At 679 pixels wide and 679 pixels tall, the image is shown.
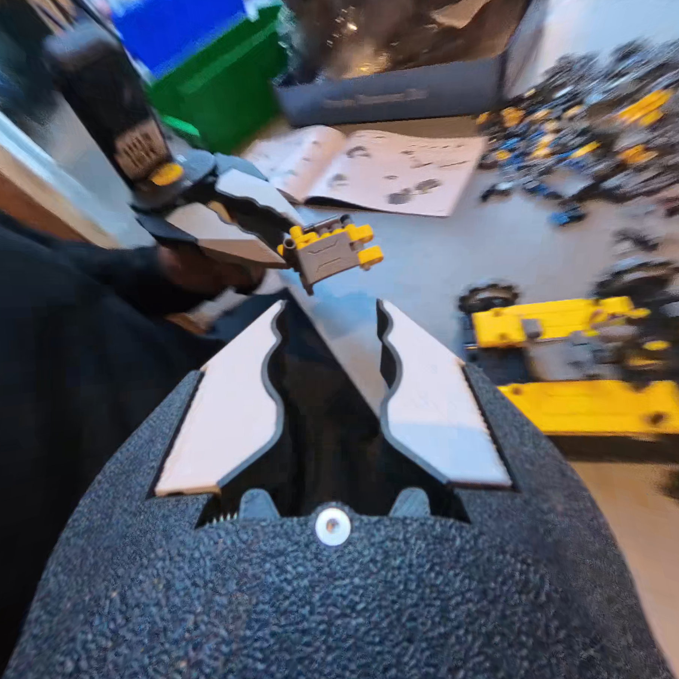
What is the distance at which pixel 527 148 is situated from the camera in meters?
0.294

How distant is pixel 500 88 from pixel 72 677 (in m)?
0.470

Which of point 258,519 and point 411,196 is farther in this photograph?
point 411,196

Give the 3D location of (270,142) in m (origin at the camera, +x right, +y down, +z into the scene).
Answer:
(-0.112, -0.319, 0.477)

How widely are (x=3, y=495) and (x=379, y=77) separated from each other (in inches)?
19.66

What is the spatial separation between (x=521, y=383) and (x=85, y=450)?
0.255 metres

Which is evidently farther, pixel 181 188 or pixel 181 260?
pixel 181 260

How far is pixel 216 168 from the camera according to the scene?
9.31 inches

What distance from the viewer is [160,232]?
209 mm

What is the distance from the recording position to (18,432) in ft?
0.523

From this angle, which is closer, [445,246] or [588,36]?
[445,246]

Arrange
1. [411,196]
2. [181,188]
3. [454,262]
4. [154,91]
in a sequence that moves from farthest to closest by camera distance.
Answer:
[154,91] > [411,196] > [454,262] > [181,188]

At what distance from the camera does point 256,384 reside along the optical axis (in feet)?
0.284

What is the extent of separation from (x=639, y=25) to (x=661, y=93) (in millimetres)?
168

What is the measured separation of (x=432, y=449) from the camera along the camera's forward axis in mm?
70

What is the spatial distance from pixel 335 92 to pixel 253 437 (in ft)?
1.615

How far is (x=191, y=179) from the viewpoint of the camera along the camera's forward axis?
22.8 cm

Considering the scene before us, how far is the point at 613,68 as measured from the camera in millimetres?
306

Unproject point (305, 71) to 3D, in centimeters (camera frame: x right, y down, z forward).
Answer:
(-4.9, -38.7, 42.4)

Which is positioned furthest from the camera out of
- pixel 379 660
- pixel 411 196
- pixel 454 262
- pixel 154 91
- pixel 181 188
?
pixel 154 91

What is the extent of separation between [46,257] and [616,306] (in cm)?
38.9

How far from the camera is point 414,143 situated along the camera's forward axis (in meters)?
0.357

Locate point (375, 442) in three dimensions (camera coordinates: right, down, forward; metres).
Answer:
(0.034, 0.095, 0.283)
